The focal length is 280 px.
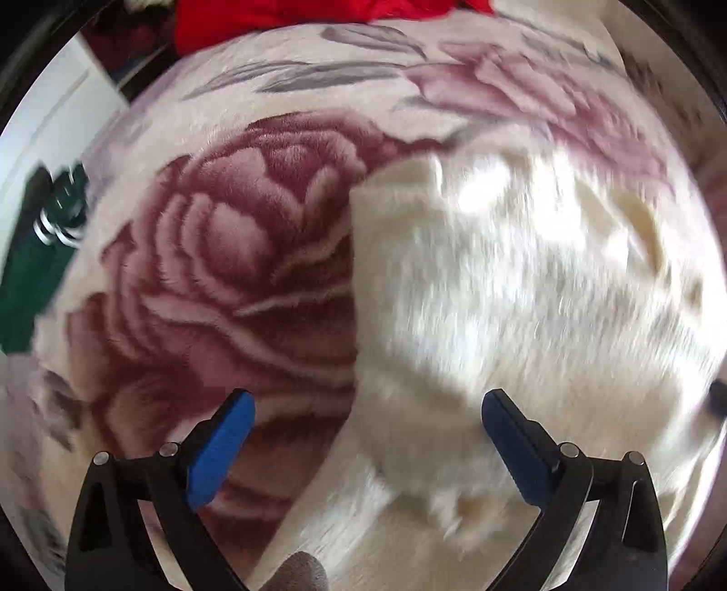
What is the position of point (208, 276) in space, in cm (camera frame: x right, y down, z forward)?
(-12.1, -2.4, 18.9)

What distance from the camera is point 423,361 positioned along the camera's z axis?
133 mm

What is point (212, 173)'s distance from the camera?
217 millimetres

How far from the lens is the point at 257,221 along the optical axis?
0.656ft

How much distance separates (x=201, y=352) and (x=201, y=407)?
0.129 feet

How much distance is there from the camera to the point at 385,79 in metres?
0.261

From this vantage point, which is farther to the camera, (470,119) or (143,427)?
(470,119)

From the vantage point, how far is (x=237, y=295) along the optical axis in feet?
0.607

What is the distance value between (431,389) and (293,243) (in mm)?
138

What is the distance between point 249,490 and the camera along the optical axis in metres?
0.145

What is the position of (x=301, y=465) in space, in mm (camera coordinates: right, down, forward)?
(-40, 98, 151)

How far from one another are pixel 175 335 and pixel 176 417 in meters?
0.062

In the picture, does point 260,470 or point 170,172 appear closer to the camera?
point 260,470

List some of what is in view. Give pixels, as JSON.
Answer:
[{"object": "dark green garment", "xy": [32, 254]}]

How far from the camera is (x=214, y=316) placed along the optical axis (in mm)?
181

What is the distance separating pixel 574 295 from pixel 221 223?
277 mm

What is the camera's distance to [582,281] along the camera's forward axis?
0.513 ft

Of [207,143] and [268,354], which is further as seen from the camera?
[207,143]
